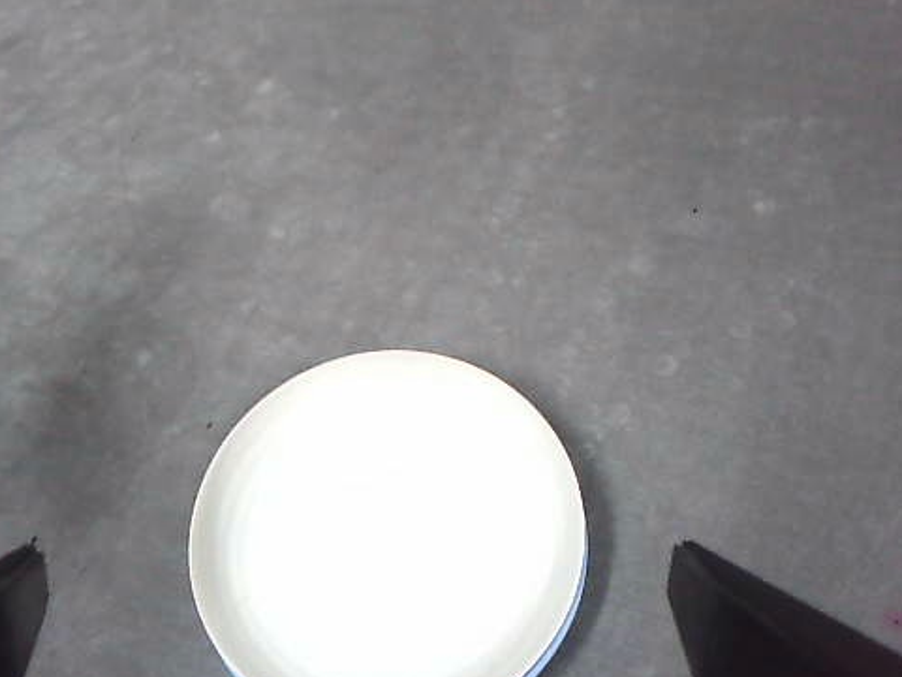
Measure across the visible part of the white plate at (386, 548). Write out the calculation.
True span ≈ 20.6 cm
Edge pixels: (190, 544), (585, 544)
Span in pixels = 585 - 190 = 395 px
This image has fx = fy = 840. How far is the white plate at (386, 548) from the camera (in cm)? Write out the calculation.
Depth = focal length · true span / span in pixels = 840 · 20.6 / 395 = 43.8 cm
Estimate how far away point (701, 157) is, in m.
0.567
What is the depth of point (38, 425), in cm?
55.2
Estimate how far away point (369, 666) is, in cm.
41.7
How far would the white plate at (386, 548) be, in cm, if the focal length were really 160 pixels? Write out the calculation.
Depth = focal length · true span / span in pixels = 160 · 20.6 / 395 = 8.3 cm
